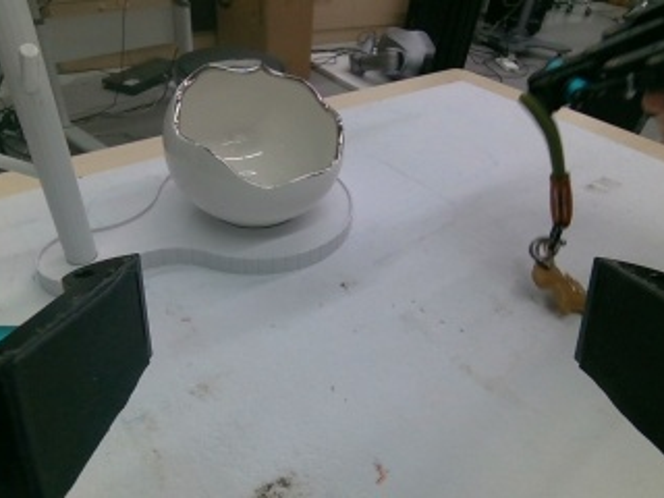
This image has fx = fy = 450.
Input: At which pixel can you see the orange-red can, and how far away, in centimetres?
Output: not in this picture
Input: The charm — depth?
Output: 34.0 cm
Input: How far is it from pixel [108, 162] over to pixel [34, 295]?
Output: 19.2 cm
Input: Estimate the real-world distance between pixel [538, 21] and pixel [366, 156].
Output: 389.2 cm
